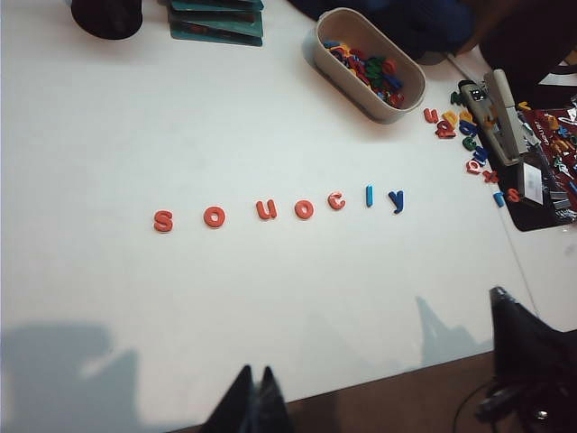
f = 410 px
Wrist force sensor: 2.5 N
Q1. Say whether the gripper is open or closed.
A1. The gripper looks open, with its dark fingers well apart at the bottom and right edges.

Q2. need distance pixel (280, 286) to the white table at (135, 116)
(in inches)
A2. approx. 10.6 inches

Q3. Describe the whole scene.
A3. A white table is seen from above with a spaced-out row of red and blue plastic letters across it. A beige container of more colourful letters sits near the top, and other letters are scattered at the right beside a stapler-like object. Dark gripper parts show at the bottom and right edges.

Q4. what depth is the letter magnets at (272, 210) at
(in inches)
A4. approx. 20.1 inches

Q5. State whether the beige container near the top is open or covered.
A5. Open, with no lid on

Q6. Estimate how far from the lens the white table at (135, 116) is. (in inches)
A6. approx. 19.5 inches

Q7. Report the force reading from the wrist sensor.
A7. 2.5 N

